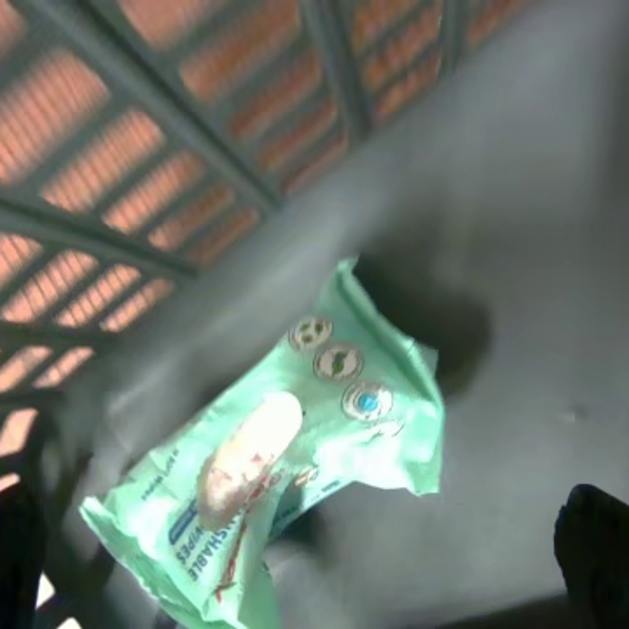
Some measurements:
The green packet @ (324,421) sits 7.2 cm from the gripper's fingertips.
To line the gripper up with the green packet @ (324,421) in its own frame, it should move 0.8 cm right and 2.9 cm down.
